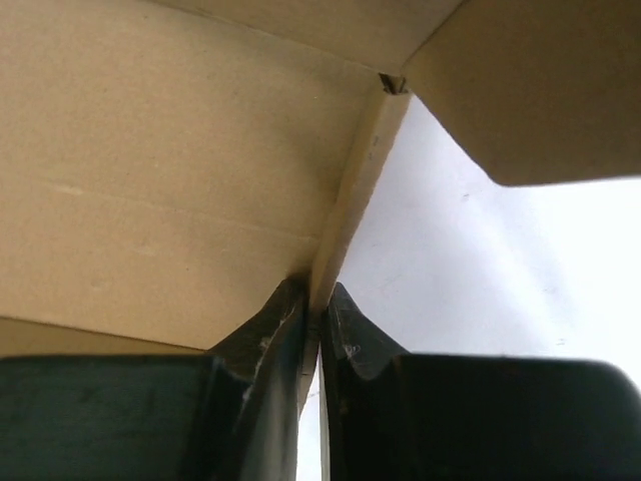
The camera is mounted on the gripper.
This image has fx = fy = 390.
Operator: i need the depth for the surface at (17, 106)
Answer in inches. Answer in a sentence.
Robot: From where the picture was taken, the surface at (17, 106) is about 4.6 inches away.
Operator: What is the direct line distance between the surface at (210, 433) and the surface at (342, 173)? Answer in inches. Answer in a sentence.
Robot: The distance from the surface at (210, 433) to the surface at (342, 173) is 4.1 inches.
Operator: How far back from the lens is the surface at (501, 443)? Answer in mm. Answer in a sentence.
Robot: The distance between the lens and the surface at (501, 443) is 29 millimetres.
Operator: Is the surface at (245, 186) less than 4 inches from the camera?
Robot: No
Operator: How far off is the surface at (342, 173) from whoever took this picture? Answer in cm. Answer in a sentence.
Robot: In this image, the depth of the surface at (342, 173) is roughly 12.9 centimetres.
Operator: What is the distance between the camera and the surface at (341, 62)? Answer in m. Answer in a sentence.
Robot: The distance from the camera to the surface at (341, 62) is 0.110 metres.
